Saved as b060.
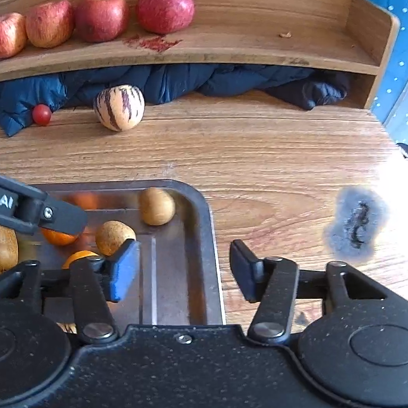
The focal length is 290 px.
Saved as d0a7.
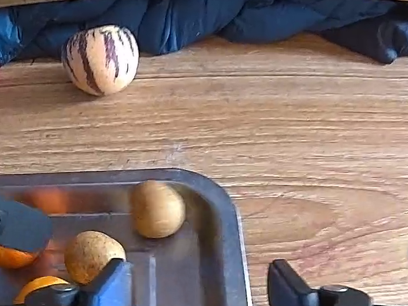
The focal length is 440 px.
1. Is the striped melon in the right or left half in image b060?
left
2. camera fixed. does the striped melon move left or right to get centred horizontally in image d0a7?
right
